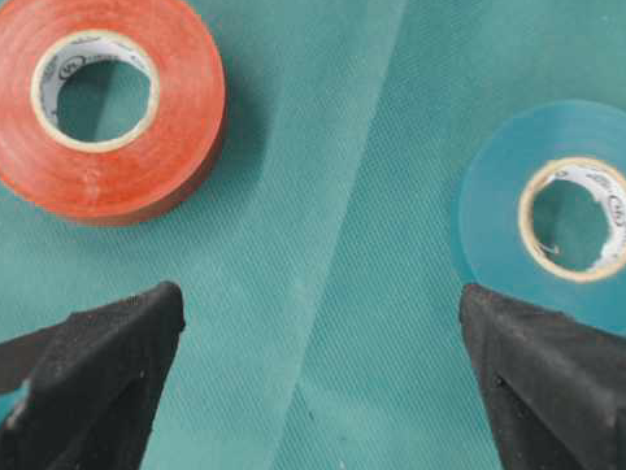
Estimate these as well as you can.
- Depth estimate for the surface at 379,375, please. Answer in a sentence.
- From where the picture was taken, the surface at 379,375 is about 25.3 cm away.
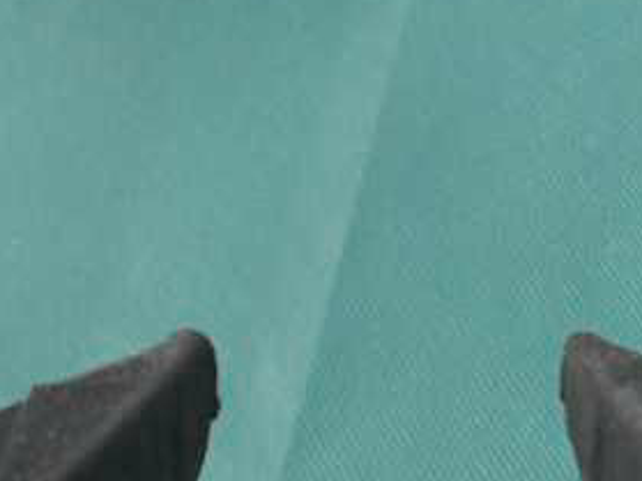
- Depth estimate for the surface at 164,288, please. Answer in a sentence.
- From where the picture was taken, the surface at 164,288 is about 28.9 cm away.
